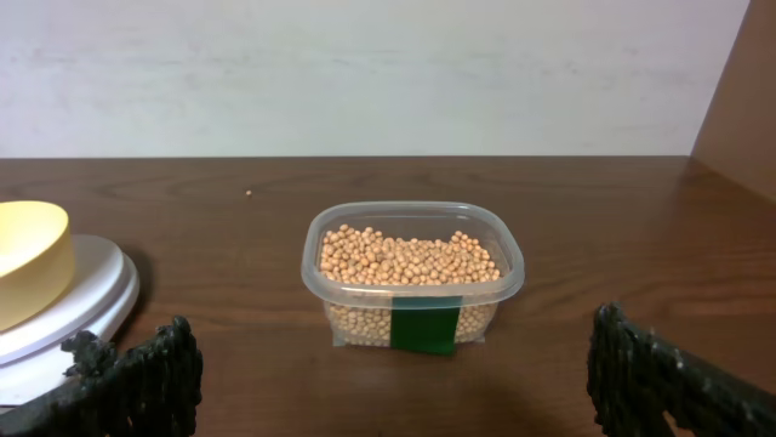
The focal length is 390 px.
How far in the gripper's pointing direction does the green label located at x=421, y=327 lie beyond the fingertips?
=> roughly 0.148 meters
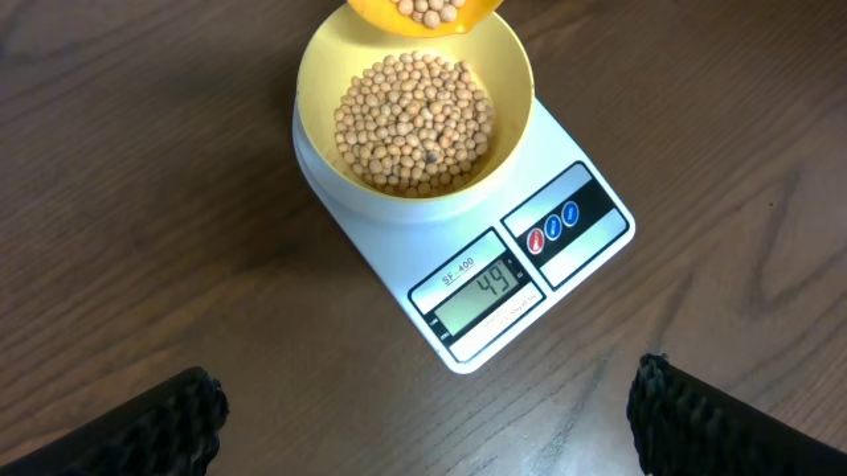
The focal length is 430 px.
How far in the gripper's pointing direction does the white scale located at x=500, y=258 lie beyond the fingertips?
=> roughly 0.162 meters
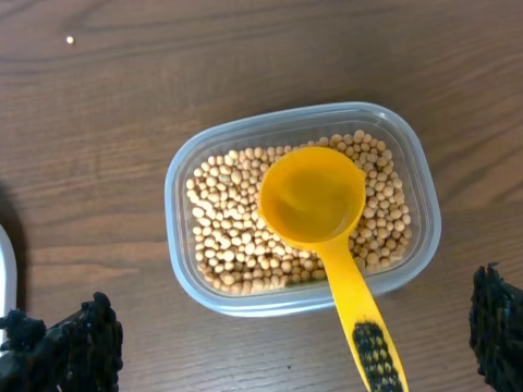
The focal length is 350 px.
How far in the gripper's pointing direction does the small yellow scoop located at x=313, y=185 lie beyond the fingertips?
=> roughly 0.144 meters
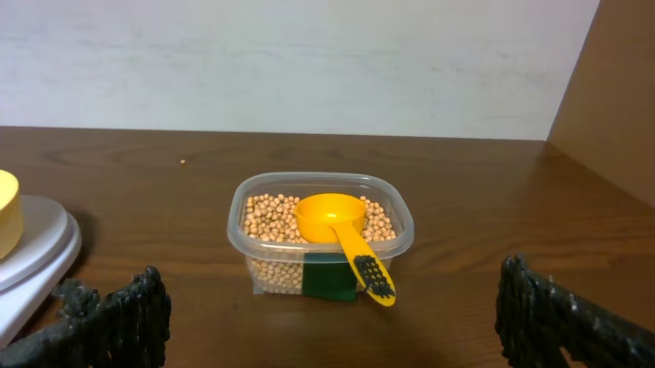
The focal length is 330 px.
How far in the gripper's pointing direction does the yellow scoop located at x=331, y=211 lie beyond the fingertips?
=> roughly 0.201 meters
